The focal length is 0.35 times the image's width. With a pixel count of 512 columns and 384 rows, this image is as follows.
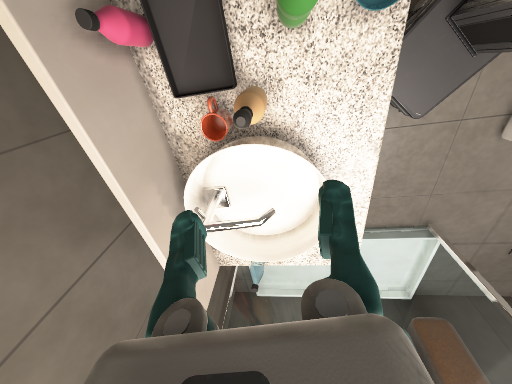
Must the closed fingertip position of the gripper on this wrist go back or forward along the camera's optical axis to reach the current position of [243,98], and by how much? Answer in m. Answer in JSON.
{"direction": "forward", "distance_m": 0.311}

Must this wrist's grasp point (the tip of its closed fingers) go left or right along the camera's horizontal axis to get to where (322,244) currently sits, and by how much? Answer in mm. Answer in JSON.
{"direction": "right", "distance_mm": 27}

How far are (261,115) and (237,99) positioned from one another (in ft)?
0.214

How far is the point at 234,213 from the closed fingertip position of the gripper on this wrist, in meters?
0.685

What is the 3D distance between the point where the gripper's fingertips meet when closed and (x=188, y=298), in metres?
0.064

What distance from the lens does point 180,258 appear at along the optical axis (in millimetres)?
91

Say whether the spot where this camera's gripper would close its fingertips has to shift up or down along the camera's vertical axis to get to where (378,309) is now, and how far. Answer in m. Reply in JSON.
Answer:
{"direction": "down", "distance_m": 0.023}

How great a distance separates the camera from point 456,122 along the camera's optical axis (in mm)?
1282

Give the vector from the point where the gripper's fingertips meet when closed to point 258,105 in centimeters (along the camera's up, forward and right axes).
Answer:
(20.6, 31.6, 0.4)

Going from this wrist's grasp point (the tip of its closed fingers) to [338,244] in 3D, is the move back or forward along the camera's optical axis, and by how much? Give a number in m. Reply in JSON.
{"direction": "back", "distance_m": 0.046}

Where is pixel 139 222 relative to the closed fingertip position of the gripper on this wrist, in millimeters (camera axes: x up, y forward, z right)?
(-70, 394, -311)

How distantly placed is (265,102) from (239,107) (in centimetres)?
9.0

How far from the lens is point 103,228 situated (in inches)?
35.53

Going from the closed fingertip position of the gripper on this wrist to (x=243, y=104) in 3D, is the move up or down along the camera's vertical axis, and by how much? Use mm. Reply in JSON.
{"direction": "up", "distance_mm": 201}

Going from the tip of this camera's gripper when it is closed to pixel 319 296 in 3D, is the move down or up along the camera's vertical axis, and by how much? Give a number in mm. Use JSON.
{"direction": "down", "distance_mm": 21}

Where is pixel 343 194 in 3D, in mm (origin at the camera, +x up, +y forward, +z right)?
(-1, 97, 44)

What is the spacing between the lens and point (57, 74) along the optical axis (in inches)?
13.64

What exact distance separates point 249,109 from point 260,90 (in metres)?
0.140

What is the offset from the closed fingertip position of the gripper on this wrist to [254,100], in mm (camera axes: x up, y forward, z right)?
(215, 311, -5)

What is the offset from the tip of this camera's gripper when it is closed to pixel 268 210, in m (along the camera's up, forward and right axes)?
(-0.048, 0.497, 0.038)
